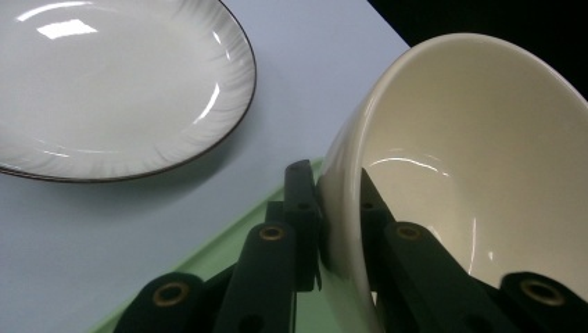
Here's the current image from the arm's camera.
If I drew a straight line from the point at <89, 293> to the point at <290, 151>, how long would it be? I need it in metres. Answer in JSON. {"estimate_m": 0.146}
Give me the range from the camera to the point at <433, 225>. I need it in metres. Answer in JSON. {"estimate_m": 0.134}
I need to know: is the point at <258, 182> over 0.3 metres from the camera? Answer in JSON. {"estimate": false}
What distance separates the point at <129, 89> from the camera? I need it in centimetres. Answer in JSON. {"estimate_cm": 19.3}
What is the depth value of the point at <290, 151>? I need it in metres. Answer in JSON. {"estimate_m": 0.227}
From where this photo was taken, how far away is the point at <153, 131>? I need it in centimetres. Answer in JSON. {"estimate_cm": 18.7}
